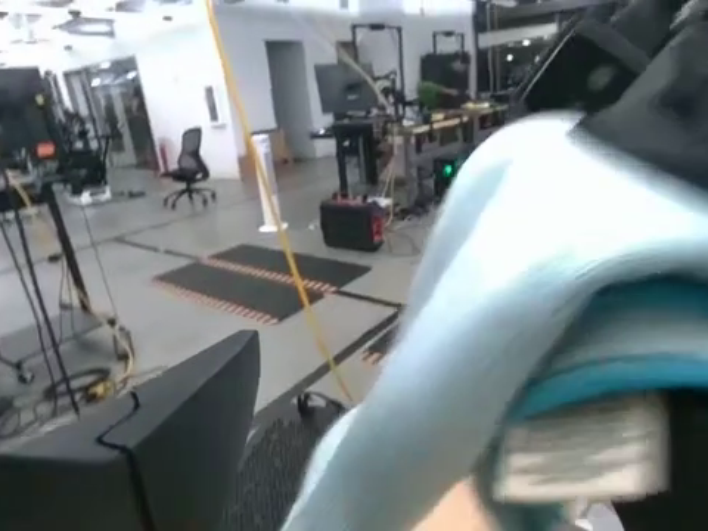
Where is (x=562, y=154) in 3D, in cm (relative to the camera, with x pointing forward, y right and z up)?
(9.9, 4.4, 2.3)

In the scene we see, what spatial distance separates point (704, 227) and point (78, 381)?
111.99 inches

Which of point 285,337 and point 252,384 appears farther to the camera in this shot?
point 285,337

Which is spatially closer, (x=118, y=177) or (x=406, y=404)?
(x=406, y=404)

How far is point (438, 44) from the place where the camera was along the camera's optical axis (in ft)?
16.220

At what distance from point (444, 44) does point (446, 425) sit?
17.897ft

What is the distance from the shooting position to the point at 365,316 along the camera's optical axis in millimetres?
2799

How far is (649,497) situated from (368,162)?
4.342 m

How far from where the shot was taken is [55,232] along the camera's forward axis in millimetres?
2730

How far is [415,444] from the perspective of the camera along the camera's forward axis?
86mm

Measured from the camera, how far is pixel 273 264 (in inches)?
145.69

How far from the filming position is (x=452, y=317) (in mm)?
83

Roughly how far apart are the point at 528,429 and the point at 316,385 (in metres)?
2.210

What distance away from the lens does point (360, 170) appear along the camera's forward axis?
14.315 feet

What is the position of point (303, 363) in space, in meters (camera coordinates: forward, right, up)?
(2.407, -0.255, -0.494)

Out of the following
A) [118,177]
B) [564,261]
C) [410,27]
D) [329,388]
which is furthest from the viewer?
[118,177]

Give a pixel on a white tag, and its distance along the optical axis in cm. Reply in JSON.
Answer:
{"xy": [584, 441], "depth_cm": 7.6}

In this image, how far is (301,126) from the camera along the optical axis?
5834 millimetres
